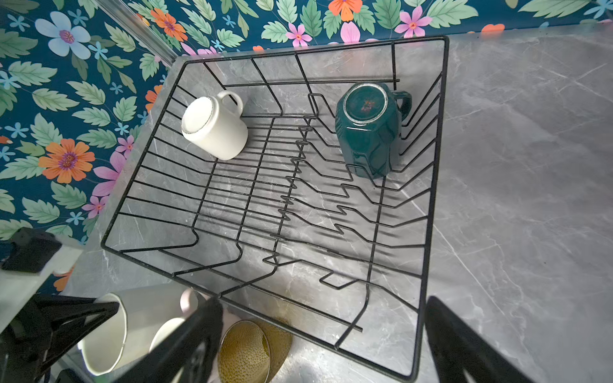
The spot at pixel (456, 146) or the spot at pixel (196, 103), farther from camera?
the spot at pixel (196, 103)
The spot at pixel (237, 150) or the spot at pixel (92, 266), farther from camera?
the spot at pixel (92, 266)
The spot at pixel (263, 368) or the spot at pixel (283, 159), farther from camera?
the spot at pixel (283, 159)
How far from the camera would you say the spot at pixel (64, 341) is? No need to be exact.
roughly 24 centimeters
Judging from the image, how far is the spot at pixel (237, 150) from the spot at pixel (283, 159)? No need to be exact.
roughly 9 centimeters
